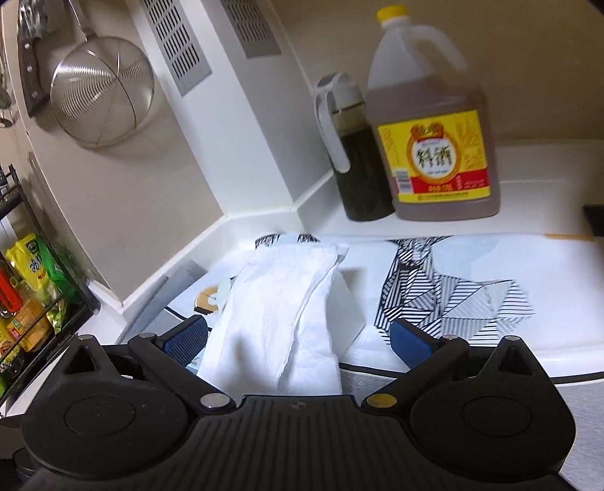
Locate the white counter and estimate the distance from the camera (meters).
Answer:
[529, 181], 0.278 meters

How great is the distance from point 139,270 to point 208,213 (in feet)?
0.474

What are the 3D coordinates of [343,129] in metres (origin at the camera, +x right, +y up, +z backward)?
(0.050, 0.142, -0.304)

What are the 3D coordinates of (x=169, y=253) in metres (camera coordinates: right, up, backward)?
(-0.187, -0.002, -0.377)

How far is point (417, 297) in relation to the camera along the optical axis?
0.669 ft

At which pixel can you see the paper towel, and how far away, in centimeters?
(279,314), 17.2 centimeters

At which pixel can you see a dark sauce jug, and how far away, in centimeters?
(355, 159), 31.8 centimeters

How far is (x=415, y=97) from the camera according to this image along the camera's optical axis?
23.4cm

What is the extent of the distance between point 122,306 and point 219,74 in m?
0.324

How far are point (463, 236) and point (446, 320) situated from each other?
0.286 feet

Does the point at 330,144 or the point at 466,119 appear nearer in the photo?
the point at 466,119

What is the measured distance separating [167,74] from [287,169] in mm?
239

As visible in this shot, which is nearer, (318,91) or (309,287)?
(309,287)

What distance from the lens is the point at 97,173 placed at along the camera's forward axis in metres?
0.287

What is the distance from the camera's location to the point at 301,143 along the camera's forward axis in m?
0.374

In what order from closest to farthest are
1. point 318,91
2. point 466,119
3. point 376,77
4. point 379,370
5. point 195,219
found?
point 379,370, point 466,119, point 376,77, point 318,91, point 195,219

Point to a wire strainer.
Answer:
(102, 91)

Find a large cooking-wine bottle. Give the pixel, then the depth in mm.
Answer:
[430,132], 245 mm

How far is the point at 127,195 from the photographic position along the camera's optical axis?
1.060ft

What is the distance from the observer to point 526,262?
0.166 m

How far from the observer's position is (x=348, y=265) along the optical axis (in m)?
0.269

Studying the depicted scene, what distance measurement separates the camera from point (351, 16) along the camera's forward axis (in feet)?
0.908
